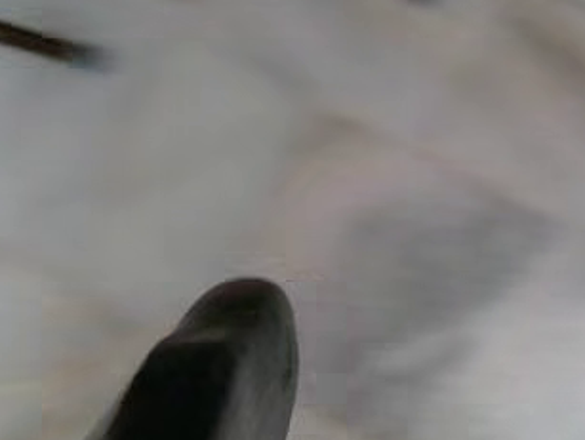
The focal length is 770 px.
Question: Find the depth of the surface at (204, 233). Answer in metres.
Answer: Approximately 0.767 metres.

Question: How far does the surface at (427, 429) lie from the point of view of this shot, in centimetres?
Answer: Approximately 63.1 centimetres.

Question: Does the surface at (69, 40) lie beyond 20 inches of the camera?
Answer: Yes.

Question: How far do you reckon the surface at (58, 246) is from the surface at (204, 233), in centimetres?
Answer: Approximately 14.5 centimetres.

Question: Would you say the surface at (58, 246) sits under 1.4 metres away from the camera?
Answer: Yes.

